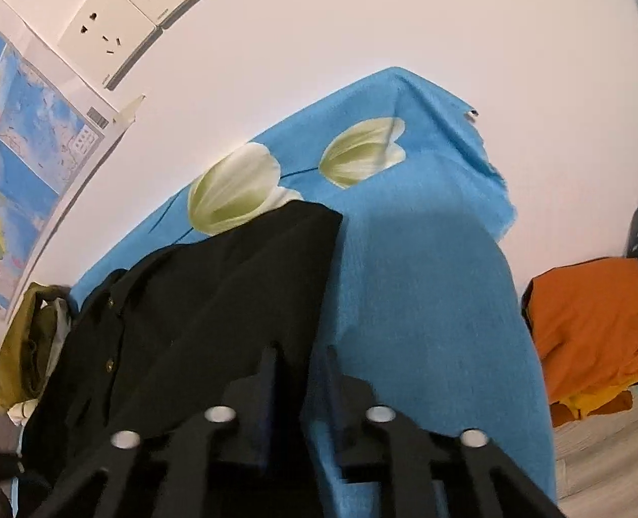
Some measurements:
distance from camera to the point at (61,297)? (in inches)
approximately 17.3 inches

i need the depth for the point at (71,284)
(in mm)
approximately 438 millimeters

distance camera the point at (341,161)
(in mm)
approximately 270 millimeters

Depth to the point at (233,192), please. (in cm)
approximately 29.7 centimeters

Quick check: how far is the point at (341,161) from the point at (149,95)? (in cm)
approximately 19.0 centimeters

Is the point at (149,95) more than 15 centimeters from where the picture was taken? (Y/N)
Y

